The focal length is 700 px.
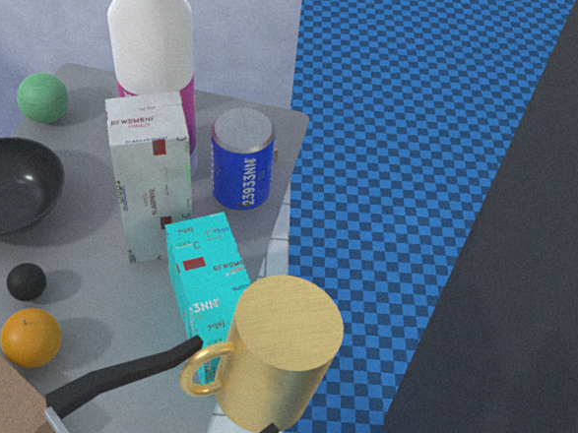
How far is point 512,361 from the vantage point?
867 mm

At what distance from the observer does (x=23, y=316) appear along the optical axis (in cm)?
69.2

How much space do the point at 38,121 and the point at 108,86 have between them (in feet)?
0.410

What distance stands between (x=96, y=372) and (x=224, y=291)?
18.9 cm

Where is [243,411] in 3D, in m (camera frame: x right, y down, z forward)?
(-0.036, 0.156, 0.561)

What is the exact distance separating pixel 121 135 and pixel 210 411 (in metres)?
0.289

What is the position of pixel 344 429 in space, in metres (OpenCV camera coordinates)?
(0.122, 0.475, 1.592)

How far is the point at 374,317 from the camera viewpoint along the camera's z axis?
1780mm

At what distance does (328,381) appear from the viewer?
166.1 centimetres

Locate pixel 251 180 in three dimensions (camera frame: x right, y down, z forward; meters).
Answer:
(-0.044, -0.042, 0.824)

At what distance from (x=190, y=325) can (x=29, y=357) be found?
6.42 inches

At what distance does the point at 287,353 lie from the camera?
1.664 ft

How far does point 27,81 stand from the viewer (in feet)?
2.935

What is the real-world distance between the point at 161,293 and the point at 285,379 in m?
0.311

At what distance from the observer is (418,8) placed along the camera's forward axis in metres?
2.614

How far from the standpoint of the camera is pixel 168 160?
0.689 m

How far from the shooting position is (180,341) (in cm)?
75.0
